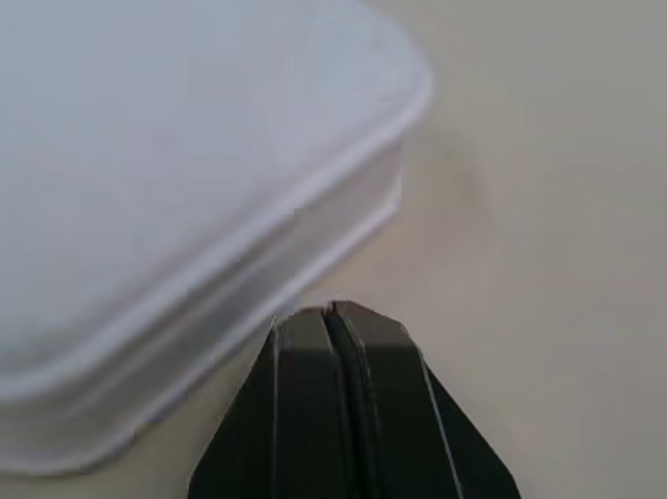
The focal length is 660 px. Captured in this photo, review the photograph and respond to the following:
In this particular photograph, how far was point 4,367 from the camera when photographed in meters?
0.063

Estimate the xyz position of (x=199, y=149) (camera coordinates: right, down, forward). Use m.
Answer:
(-0.017, -0.013, 0.083)

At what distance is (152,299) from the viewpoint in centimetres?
7.0

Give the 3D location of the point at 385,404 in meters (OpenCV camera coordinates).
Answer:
(0.005, 0.016, 0.066)

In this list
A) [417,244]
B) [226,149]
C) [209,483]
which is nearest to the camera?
[209,483]

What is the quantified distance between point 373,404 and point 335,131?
40 mm

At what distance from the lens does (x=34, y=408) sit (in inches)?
2.70

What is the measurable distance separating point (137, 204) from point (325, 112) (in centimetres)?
3.0

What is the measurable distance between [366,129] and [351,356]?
3.5 cm

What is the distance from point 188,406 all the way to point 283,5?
6.4cm

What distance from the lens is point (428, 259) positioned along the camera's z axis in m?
0.114

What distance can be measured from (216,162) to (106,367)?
29 mm

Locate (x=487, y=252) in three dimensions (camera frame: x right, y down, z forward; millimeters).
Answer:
(26, 1, 117)

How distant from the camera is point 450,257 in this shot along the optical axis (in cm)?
11.5

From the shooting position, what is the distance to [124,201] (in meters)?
0.076

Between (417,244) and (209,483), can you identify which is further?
(417,244)

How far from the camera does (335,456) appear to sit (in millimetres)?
61

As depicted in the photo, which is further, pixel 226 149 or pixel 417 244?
pixel 417 244

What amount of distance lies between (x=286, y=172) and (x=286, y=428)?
35mm

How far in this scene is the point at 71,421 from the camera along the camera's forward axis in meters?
0.075

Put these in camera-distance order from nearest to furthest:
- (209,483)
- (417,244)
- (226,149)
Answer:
(209,483) < (226,149) < (417,244)

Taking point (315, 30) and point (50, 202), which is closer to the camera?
point (50, 202)

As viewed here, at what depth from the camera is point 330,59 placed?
0.100m
